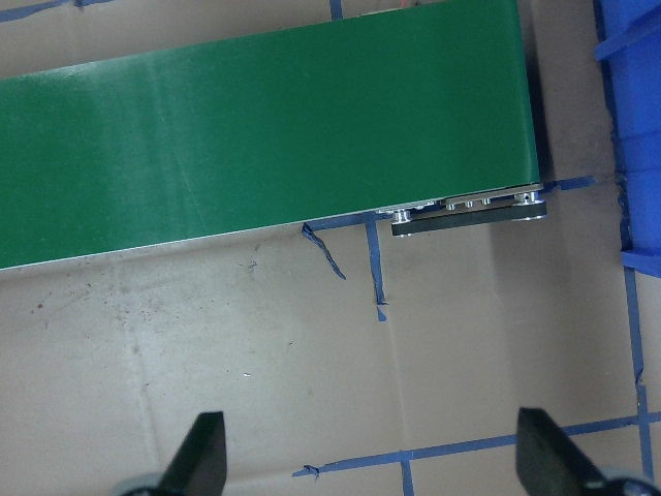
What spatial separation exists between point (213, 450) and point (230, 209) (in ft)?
0.89

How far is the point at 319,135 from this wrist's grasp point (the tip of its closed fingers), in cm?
26.3

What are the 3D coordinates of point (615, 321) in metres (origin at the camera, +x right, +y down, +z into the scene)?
(0.270, 0.075, 0.461)

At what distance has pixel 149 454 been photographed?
1.568 ft

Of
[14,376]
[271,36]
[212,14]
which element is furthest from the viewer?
[14,376]

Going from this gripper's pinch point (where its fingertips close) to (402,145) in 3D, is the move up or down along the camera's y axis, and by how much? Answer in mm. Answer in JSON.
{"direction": "up", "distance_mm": 139}

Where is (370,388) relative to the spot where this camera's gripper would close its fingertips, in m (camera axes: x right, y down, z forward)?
(0.022, 0.081, 0.309)

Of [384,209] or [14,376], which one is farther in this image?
[14,376]

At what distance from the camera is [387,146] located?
377 mm

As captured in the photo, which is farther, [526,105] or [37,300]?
[37,300]

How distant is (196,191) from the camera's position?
0.38 meters

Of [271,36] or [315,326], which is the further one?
[315,326]

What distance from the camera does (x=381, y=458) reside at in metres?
0.47

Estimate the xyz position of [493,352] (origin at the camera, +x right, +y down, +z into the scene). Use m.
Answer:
(0.152, 0.105, 0.465)

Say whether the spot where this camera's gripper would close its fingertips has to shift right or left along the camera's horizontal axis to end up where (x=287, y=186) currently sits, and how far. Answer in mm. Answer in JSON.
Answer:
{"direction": "left", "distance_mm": 50}

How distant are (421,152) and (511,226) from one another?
0.14m

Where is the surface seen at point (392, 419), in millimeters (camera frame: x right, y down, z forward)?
(56, 172, 471)

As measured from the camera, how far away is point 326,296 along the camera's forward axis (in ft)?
1.51

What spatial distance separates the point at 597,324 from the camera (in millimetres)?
462

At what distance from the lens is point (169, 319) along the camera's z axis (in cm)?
46.5

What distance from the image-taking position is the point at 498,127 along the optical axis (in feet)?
1.23

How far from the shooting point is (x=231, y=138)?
1.244 ft

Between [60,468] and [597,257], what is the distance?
0.57 meters

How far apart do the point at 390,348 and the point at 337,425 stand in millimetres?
94

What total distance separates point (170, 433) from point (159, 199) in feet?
0.80

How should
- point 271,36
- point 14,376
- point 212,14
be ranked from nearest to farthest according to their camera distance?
1. point 271,36
2. point 212,14
3. point 14,376

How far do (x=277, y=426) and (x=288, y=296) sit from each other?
0.431 feet
